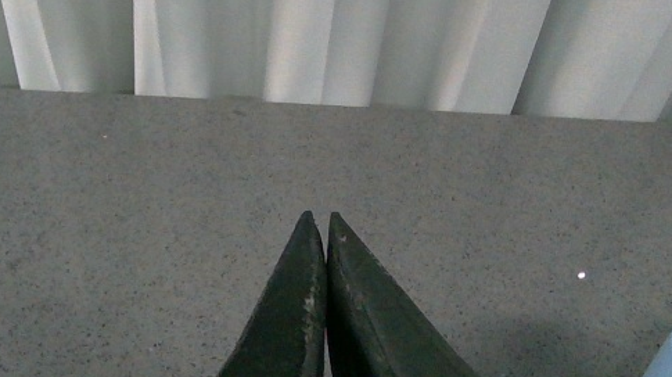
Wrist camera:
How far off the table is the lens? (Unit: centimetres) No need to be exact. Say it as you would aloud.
thirty-three centimetres
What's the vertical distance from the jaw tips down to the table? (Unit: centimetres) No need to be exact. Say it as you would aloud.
twenty-six centimetres
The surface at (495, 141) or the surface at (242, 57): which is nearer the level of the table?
the surface at (495, 141)
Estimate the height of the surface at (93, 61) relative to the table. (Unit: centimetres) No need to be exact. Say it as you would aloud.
three centimetres
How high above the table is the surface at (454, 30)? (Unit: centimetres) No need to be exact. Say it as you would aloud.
ten centimetres
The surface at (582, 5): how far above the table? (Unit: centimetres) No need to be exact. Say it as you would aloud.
thirteen centimetres
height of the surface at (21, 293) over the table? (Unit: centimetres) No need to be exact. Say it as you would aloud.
zero centimetres
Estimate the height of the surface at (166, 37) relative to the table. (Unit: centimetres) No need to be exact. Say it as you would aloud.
eight centimetres
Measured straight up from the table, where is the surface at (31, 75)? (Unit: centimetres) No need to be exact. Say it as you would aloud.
two centimetres
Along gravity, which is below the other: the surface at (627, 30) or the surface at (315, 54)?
the surface at (315, 54)
